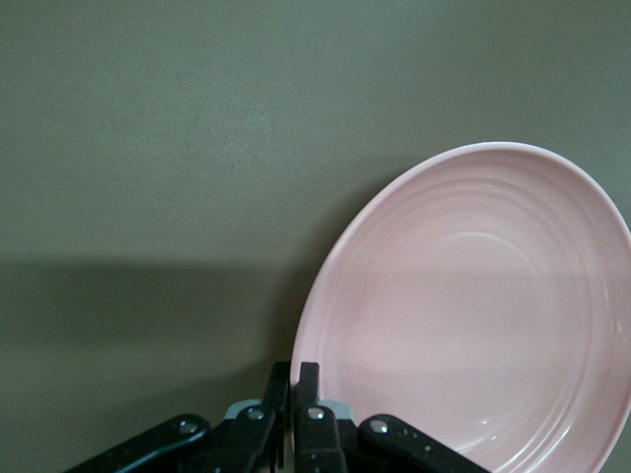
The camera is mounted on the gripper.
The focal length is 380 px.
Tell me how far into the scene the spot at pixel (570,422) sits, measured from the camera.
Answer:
20.0 centimeters
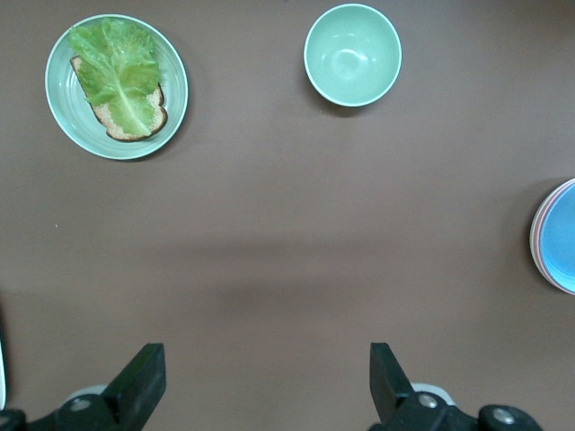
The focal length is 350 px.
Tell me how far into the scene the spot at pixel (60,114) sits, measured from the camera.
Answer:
50.2 centimeters
